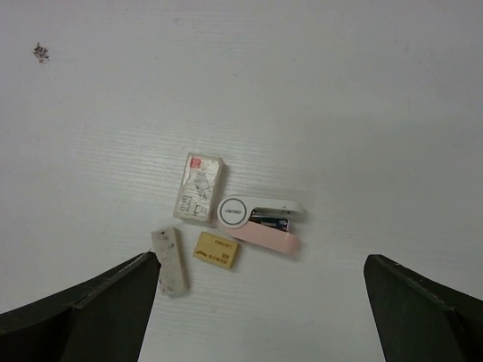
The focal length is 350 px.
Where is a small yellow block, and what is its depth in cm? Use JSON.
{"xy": [215, 250], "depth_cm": 28.1}
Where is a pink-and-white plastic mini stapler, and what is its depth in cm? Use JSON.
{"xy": [257, 220], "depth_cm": 27.2}
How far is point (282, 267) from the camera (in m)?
0.284
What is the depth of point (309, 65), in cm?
30.8
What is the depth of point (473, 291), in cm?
26.4
